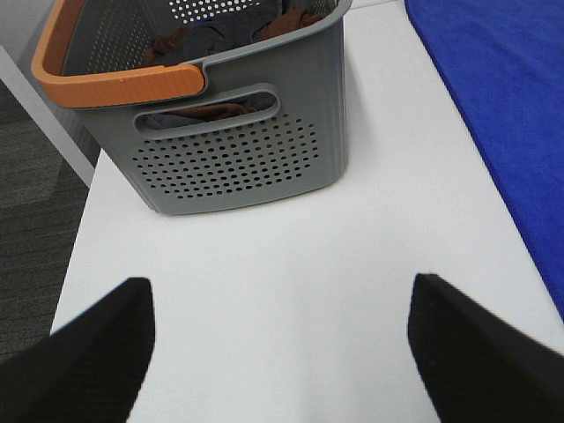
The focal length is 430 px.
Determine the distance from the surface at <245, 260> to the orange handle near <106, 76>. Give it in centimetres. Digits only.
20.7
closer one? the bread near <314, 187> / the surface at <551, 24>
Not in frame.
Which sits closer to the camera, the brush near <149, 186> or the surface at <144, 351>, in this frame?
Brush not visible.
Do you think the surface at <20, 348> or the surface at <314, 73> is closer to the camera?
surface at <314, 73>
